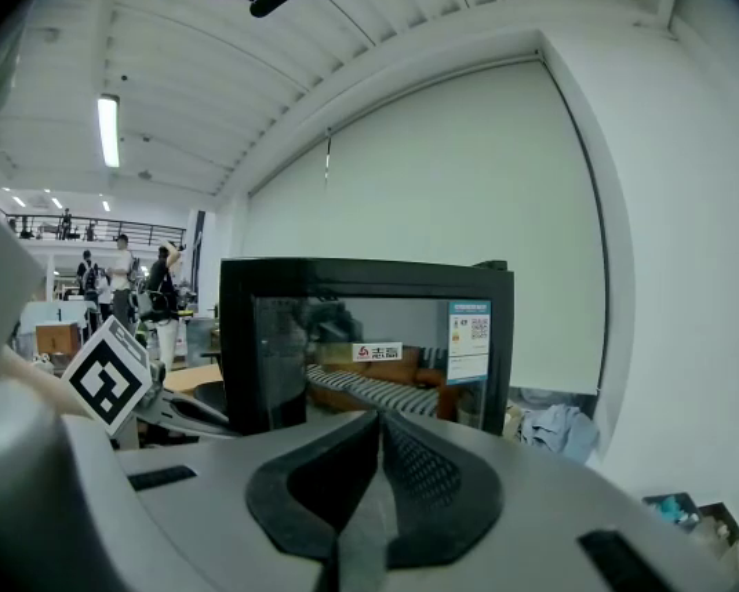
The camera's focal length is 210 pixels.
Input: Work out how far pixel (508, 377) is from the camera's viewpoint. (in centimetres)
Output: 25.7
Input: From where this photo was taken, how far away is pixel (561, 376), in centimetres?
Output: 69.0
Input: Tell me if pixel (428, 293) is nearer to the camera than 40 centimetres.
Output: Yes.
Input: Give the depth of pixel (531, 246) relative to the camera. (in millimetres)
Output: 793
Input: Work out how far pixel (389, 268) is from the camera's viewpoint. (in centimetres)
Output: 24.6
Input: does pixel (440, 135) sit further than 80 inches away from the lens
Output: No.
